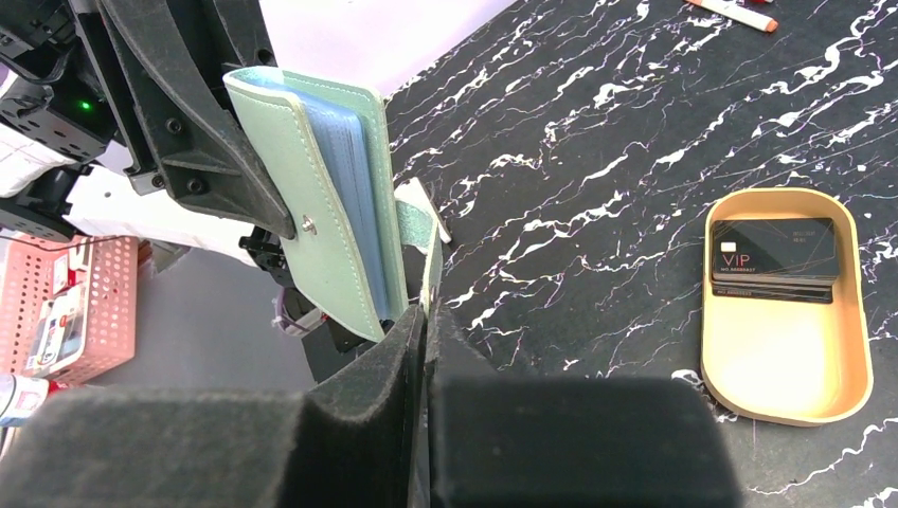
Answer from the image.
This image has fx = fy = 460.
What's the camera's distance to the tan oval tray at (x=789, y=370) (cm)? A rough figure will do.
The camera is 36 centimeters from the tan oval tray at (x=789, y=370).
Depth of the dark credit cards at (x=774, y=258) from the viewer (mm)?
It's roughly 379 millimeters from the lens.
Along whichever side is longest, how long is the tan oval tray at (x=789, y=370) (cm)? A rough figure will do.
Looks like 19 centimeters.
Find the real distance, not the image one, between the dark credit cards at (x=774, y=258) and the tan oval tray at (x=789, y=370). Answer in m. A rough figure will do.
About 0.09 meters, straight-line.
